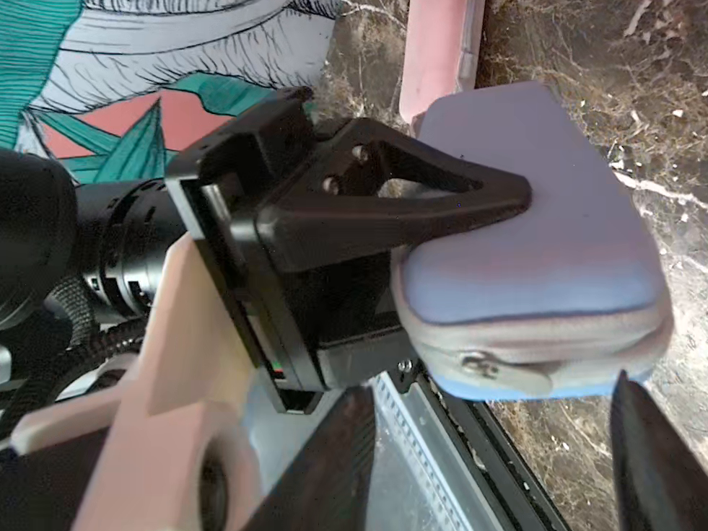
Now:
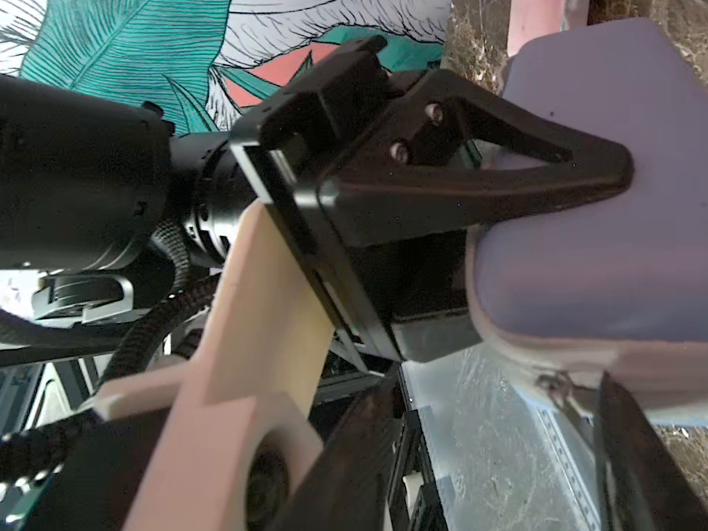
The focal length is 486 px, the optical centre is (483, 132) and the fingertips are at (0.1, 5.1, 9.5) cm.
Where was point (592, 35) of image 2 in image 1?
[495, 93]
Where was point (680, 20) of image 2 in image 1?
[555, 93]
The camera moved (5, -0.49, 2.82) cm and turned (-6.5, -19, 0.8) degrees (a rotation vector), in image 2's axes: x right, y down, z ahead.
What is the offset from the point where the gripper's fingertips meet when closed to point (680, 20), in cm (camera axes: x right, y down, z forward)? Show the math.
In image 1: (555, 93)
Lens distortion: small
With the camera's turn undone = (555, 93) rotated by (6.5, 19, -0.8) degrees = (737, 26)
Parallax in x = 737 − 680 = 57 px
Pixels from centre = 737 − 483 = 254 px
Depth = (focal length × move right − pixels from centre × move ahead) / parallax = (486 × 5 − 254 × 2.82) / 57 = (2430 − 716.28) / 57 = 1713.72 / 57 = 30.1 cm
Right of the camera ≈ 12.1 cm
Down from the camera ≈ -6.5 cm
From the fingertips = (right, down, depth) − fingertips = (12.1, -6.5, 30.1) − (0.1, 5.1, 9.5) = (12.0, -11.6, 20.6) cm
Between the fingers? no
